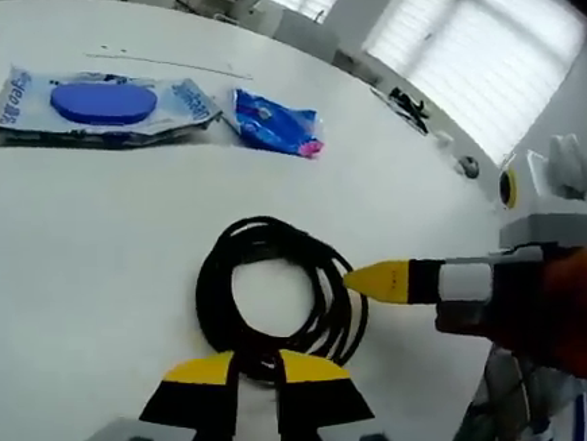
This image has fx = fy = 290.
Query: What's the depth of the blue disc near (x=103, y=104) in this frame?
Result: I'd say 20 cm.
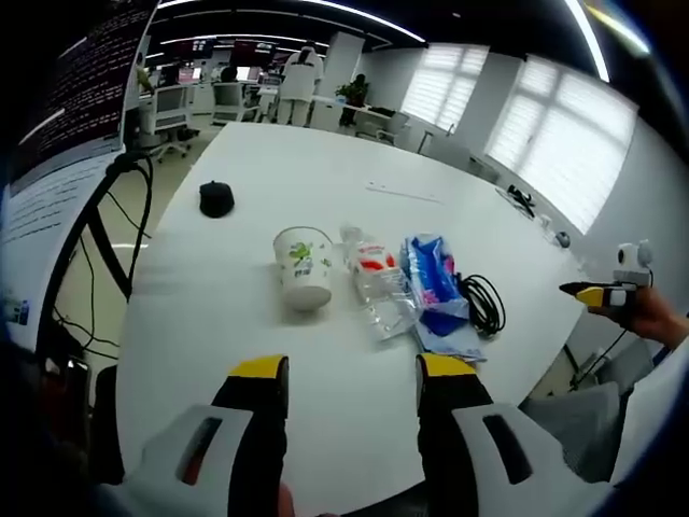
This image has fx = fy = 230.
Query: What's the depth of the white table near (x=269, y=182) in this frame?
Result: I'd say 46 cm.
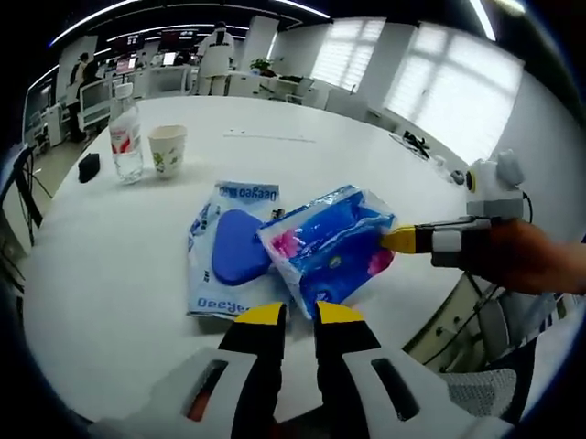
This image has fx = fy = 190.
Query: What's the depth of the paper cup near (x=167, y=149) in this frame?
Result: I'd say 25 cm.
